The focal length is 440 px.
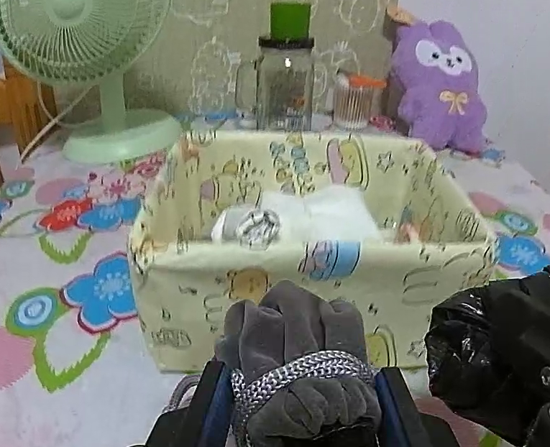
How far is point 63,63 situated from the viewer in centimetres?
43.3

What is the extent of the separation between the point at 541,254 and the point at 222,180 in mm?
306

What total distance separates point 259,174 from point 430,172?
0.425 feet

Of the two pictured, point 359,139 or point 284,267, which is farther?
point 359,139

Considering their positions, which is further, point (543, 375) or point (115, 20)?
point (115, 20)

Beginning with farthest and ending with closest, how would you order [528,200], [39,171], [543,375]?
1. [39,171]
2. [528,200]
3. [543,375]

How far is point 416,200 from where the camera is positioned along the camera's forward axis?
0.328 m

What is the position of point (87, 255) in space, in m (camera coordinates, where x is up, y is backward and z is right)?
(-0.026, -0.365, -0.165)

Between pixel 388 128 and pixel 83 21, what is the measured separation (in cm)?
45.3

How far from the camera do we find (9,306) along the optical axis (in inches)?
12.00

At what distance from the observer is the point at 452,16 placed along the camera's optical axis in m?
0.629

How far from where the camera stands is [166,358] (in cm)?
24.5

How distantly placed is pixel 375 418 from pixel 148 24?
46.8 cm

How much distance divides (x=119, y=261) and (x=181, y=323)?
0.158 metres

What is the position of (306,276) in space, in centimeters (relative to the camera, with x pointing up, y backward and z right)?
(-2.5, -21.2, 1.5)

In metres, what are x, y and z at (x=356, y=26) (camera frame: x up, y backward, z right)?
(0.312, -0.639, 0.124)

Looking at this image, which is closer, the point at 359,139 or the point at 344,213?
the point at 344,213

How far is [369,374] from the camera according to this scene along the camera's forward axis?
0.108m

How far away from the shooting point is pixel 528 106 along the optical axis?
2.328ft

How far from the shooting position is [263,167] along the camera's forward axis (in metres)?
0.341

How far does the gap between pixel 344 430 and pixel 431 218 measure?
0.224 m

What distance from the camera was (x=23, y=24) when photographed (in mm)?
399

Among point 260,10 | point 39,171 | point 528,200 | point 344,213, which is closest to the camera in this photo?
point 344,213
